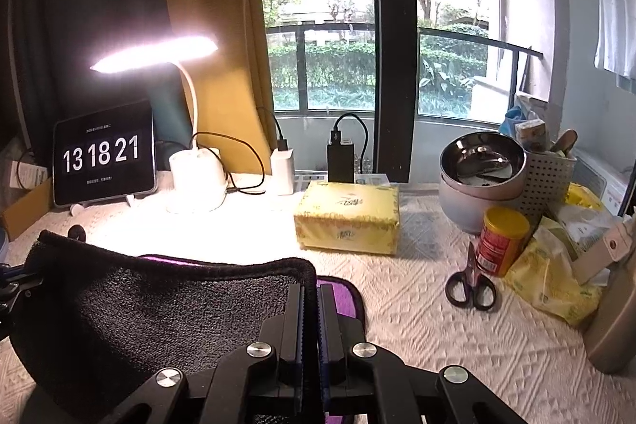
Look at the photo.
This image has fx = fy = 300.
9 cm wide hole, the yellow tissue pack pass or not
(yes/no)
No.

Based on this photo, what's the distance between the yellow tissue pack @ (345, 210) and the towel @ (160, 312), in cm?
Approximately 23.1 cm.

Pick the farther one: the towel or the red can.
The red can.

